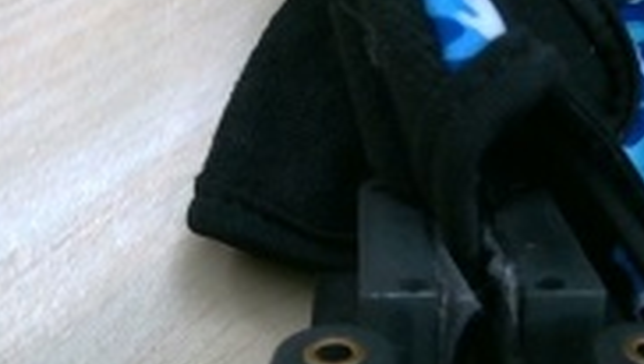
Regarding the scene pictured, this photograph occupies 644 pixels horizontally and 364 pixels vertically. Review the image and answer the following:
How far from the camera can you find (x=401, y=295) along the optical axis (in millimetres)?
74

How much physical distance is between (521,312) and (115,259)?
0.064 meters

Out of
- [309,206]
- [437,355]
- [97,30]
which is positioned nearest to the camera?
[437,355]

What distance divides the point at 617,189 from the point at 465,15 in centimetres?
2.7

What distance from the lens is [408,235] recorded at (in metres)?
0.085

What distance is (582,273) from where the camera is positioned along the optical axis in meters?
0.072

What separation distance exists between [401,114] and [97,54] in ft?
0.202

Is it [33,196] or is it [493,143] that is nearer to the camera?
[493,143]

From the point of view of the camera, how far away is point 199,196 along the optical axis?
0.355 ft

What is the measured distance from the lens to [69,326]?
0.106 metres

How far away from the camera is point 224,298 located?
0.371 ft

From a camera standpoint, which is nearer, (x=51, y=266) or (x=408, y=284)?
(x=408, y=284)

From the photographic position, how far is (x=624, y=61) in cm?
10.4

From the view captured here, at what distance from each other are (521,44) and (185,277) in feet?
0.197

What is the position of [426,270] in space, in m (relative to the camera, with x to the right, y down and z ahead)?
(0.011, 0.009, 0.078)

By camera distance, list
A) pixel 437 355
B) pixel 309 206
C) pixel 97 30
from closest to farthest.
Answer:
pixel 437 355
pixel 309 206
pixel 97 30

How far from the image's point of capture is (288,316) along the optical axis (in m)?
0.106

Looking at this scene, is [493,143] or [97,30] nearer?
[493,143]

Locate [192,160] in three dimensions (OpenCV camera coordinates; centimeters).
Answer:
(-1.9, -0.3, 11.8)

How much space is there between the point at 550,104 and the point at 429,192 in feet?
0.054

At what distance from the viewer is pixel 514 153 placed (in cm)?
8.7

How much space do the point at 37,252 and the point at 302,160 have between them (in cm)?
3.9

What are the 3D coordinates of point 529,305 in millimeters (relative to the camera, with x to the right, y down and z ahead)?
(19, 11, 70)
